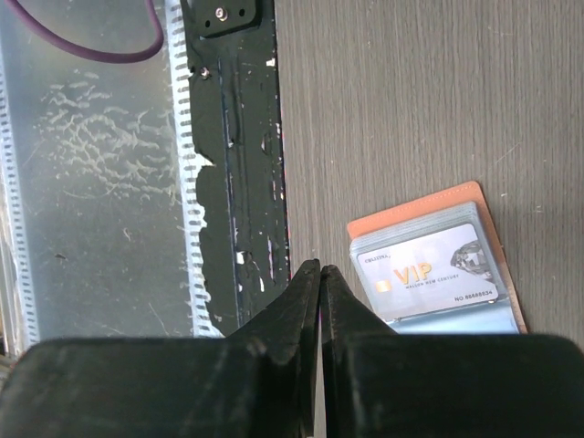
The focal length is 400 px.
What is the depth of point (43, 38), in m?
0.489
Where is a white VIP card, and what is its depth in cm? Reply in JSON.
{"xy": [430, 273], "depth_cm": 27.2}
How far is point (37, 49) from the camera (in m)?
0.498
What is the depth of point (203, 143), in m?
0.379
